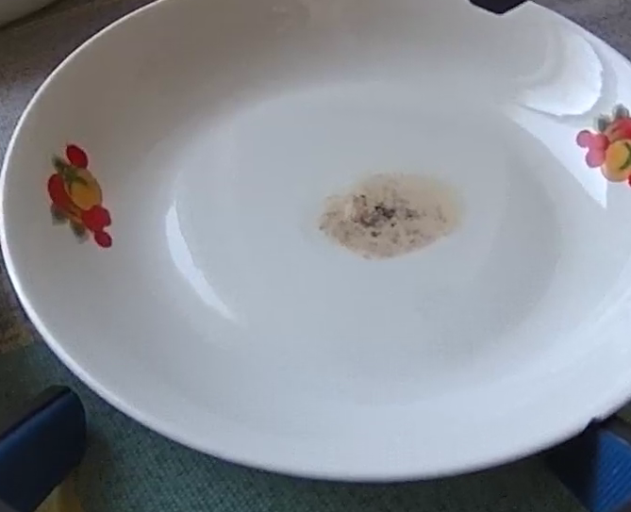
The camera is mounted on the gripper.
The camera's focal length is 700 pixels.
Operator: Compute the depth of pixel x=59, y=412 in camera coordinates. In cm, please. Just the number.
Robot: 12.9
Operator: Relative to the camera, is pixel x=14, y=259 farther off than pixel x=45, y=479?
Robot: Yes.
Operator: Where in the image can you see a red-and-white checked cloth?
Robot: Red-and-white checked cloth not visible.
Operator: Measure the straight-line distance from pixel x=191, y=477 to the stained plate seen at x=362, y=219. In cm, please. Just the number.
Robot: 8.3
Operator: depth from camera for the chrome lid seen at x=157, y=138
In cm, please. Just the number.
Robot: No chrome lid in view.
